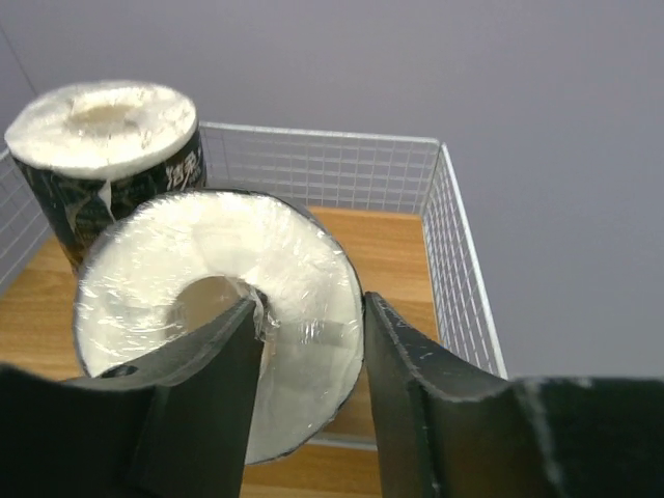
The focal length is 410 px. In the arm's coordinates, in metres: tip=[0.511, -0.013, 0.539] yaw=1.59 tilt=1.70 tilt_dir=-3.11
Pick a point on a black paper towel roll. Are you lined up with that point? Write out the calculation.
Black paper towel roll: pixel (301, 270)
Where the gripper would land, going straight down: (314, 299)
Gap right in the picture ≈ -0.005 m
Gap up in the picture ≈ -0.005 m (as if seen from straight overhead; perspective puts the point's pixel above the landing spot)
Picture right, in the arm's axes = (cos(yaw), sin(yaw)) = (cos(1.59), sin(1.59)) = (-0.019, 1.000)
Picture up, in the arm's axes = (-sin(yaw), cos(yaw)) = (-1.000, -0.019)
Move = gap right × picture right + gap up × picture up = -0.005 × (-0.019, 1.000) + (-0.005) × (-1.000, -0.019) = (0.005, -0.005) m
New position = tip + move = (0.511, -0.013) + (0.005, -0.005) = (0.516, -0.018) m
Length of the move = √(0.005² + (-0.005)²) = 0.007 m
Lined up (within 0.02 m)? 0.007 < 0.02, so yes
